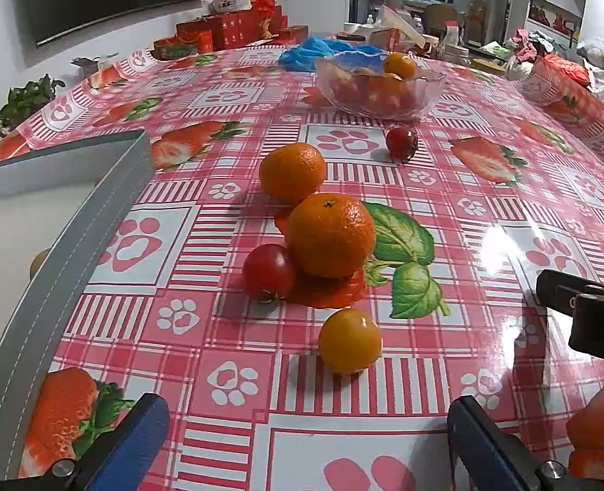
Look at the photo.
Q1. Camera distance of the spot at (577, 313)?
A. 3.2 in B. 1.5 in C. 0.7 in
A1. A

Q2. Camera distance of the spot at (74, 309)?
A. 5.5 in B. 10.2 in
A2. A

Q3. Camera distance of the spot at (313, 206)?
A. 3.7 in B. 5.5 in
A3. B

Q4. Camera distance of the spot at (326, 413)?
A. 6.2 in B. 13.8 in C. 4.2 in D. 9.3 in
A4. C

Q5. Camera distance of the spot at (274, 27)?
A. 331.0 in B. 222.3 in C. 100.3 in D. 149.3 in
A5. C

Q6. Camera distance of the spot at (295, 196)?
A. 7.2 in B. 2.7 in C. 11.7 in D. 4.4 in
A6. A

